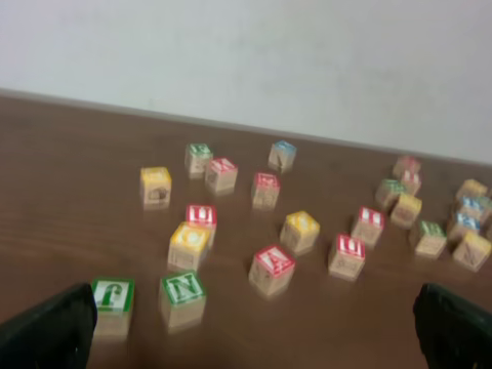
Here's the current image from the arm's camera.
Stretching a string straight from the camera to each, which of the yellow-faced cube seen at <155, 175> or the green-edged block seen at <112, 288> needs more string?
the yellow-faced cube
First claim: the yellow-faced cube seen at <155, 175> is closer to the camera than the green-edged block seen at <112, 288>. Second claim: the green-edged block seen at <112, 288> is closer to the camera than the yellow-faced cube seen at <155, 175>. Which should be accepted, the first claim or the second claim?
the second claim
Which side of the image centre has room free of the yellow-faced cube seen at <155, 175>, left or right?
right
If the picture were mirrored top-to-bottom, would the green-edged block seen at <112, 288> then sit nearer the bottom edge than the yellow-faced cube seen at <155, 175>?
no
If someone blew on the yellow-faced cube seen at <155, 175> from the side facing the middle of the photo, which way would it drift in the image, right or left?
left
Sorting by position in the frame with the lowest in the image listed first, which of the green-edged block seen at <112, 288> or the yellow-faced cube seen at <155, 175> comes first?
the green-edged block
